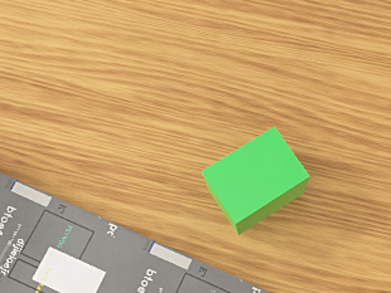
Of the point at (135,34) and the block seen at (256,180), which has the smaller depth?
block seen at (256,180)
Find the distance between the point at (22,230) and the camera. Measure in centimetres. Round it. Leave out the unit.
24
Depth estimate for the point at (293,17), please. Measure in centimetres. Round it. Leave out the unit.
28
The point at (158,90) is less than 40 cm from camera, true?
yep
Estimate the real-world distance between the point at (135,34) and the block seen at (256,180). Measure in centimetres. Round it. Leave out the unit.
12
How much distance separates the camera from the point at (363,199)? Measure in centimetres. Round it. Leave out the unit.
24
